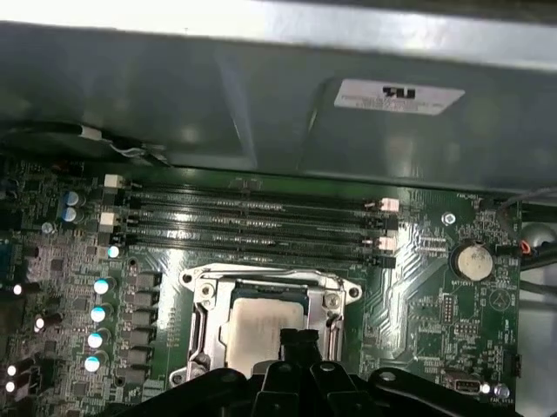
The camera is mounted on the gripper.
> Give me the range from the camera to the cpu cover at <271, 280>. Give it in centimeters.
roughly 19 cm
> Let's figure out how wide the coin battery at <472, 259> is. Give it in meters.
roughly 0.02 m
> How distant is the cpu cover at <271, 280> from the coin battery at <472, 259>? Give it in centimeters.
roughly 11 cm
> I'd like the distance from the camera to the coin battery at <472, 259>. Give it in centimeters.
roughly 19 cm
